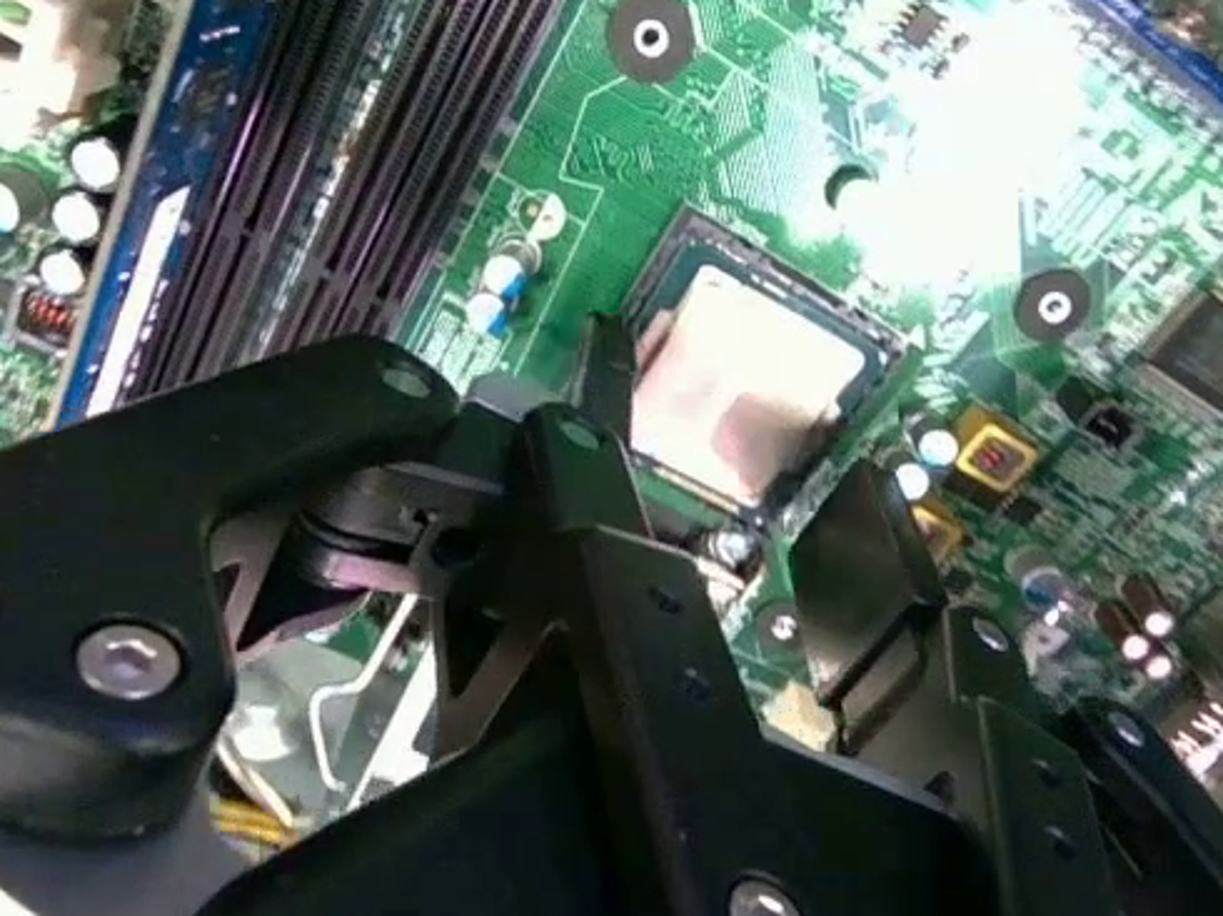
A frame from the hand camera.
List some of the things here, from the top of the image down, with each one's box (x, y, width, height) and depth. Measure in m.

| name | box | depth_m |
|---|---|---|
| cylindrical capacitor | [67, 117, 68, 75] | 0.131 |
| cylindrical capacitor | [826, 165, 58, 62] | 0.146 |
| cylindrical capacitor | [50, 187, 57, 60] | 0.135 |
| cylindrical capacitor | [482, 240, 60, 62] | 0.145 |
| cylindrical capacitor | [35, 247, 55, 53] | 0.139 |
| cylindrical capacitor | [904, 412, 54, 60] | 0.161 |
| cylindrical capacitor | [879, 447, 54, 55] | 0.164 |
| cylindrical capacitor | [701, 524, 58, 48] | 0.178 |
| cylindrical capacitor | [1006, 547, 75, 64] | 0.176 |
| cylindrical capacitor | [1118, 574, 58, 65] | 0.181 |
| cylindrical capacitor | [1093, 599, 60, 65] | 0.184 |

